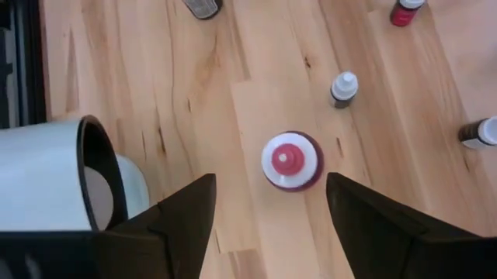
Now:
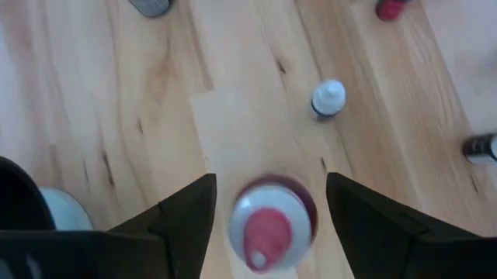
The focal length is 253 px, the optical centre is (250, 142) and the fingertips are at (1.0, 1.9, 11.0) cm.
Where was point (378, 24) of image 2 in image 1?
[392, 29]
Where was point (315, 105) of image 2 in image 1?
[333, 93]
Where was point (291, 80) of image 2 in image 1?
[315, 74]
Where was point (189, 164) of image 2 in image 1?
[228, 138]
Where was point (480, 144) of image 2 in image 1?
[470, 129]
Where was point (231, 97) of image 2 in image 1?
[263, 86]
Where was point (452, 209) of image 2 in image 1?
[447, 188]
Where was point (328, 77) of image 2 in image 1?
[345, 70]
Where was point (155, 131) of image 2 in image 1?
[201, 111]
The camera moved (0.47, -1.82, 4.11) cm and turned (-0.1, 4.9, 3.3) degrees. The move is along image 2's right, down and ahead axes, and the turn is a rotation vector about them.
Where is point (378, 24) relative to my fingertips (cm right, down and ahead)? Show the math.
Match in image 1: (392, 29)
Lens distortion: small
Corrected for the turn = (392, 29) rotated by (0.1, -4.9, -3.3) degrees = (359, 26)
Parallax in x = 359 - 378 = -19 px
Pixels from centre = 359 - 250 = 109 px
Depth = (focal length * move right - pixels from centre * move ahead) / parallax = (253 * 0.47 - 109 * 4.11) / (-19) = (118.91 - 447.99) / (-19) = -329.08 / (-19) = 17.3 cm
Right of the camera: about 8.9 cm
Down from the camera: about -8.2 cm
Offset = (right, down, depth) - fingertips = (8.9, -8.2, 17.3) - (1.0, 1.9, 11.0) = (7.9, -10.1, 6.3) cm
Would closing now pinch that exact spot? no
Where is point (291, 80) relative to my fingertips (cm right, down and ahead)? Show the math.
Match in image 1: (315, 74)
Lens distortion: small
Corrected for the turn = (315, 74) rotated by (0.1, -4.9, -3.3) degrees = (288, 72)
Parallax in y = 72 - 80 = -8 px, too small to triangulate
Depth: about 17.9 cm
Right of the camera = (x - centre x) * depth / focal length = (291 - 250) * 17.9 / 253 = 2.9 cm
Down from the camera = (y - centre y) * depth / focal length = (80 - 142) * 17.9 / 253 = -4.4 cm
Offset = (right, down, depth) - fingertips = (2.9, -4.4, 17.9) - (1.0, 1.9, 11.0) = (1.9, -6.3, 6.9) cm
Would closing now pinch that exact spot? no
